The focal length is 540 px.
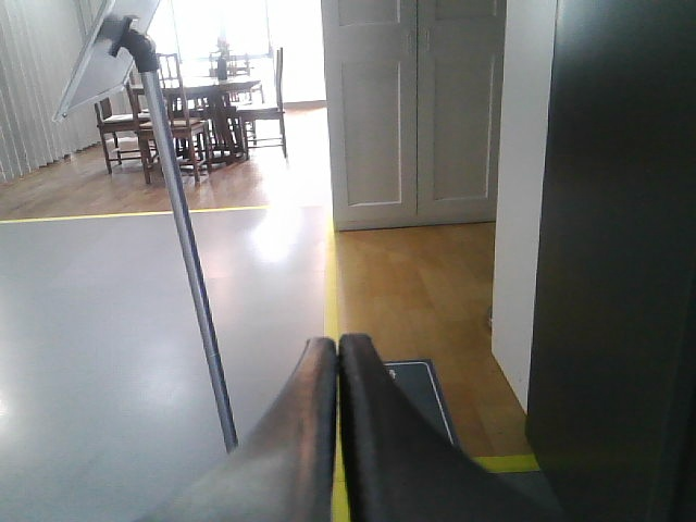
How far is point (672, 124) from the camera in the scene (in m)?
0.69

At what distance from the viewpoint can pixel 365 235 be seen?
9.091 ft

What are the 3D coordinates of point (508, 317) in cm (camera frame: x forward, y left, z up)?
(155.0, -50.5, -21.8)

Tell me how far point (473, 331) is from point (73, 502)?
127.3cm

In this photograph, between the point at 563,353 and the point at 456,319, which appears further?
the point at 456,319

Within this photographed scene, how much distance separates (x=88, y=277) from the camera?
2.53 metres

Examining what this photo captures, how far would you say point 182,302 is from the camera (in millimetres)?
2156

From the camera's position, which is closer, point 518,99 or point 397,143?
point 518,99

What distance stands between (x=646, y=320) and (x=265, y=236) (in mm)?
2242

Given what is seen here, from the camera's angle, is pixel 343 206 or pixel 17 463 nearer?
pixel 17 463

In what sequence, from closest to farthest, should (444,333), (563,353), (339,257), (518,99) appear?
(563,353) < (518,99) < (444,333) < (339,257)

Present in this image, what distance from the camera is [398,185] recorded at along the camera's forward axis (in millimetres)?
2786

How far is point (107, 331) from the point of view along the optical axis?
6.640ft

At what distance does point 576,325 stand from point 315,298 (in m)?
1.26

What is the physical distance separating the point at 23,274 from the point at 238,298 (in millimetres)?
1239

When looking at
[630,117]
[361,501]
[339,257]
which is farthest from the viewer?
[339,257]

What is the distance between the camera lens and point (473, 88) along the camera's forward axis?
102.21 inches

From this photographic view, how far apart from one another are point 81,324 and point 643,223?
1980mm

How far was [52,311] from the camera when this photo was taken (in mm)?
2238

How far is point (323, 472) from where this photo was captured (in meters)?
0.07

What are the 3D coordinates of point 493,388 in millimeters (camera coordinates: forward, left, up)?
(1556, -462, -426)

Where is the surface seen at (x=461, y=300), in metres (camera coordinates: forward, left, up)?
(2.048, -0.490, -0.227)

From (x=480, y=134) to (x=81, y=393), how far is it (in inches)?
81.94
